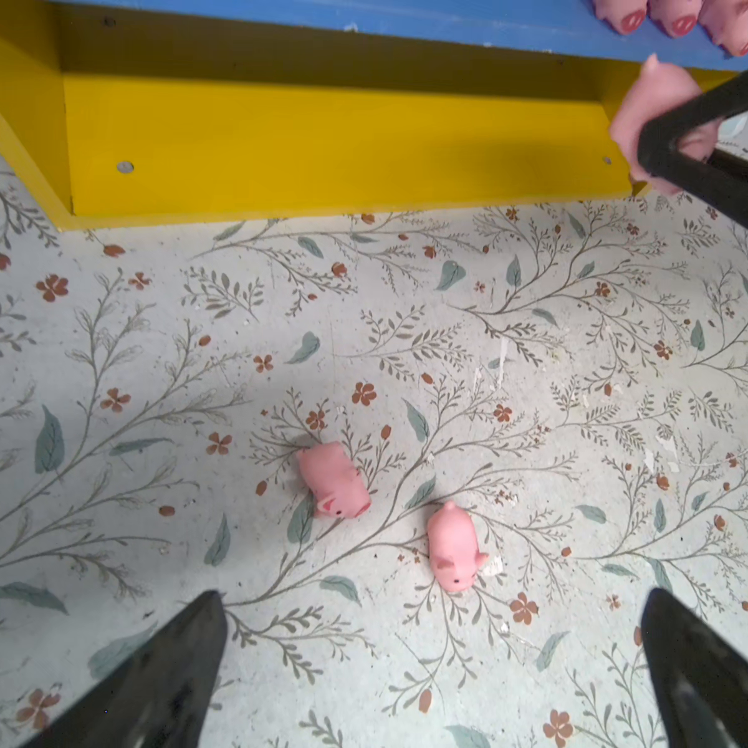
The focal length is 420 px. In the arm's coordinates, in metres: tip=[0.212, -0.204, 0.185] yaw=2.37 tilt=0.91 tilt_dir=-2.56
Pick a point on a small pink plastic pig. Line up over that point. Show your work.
Small pink plastic pig: at (455, 556)
Spot straight below the gripper: (348, 588)
Error right in the picture ≈ 0.058 m
Error up in the picture ≈ 0.016 m
Picture right, in the arm's axes = (cos(yaw), sin(yaw)) = (cos(2.37), sin(2.37)) = (-0.717, 0.697)
Picture up, in the arm's axes = (-sin(yaw), cos(yaw)) = (-0.697, -0.717)
Move = error right * picture right + error up * picture up = 0.058 * (-0.717, 0.697) + 0.016 * (-0.697, -0.717) = (-0.053, 0.029) m
Goal = tip + move = (0.212, -0.204) + (-0.053, 0.029) = (0.159, -0.175) m
Distance to move = sqrt((-0.053)^2 + 0.029^2) = 0.060 m
Lined up before moving (within 0.02 m)? 0.060 >= 0.02, so no
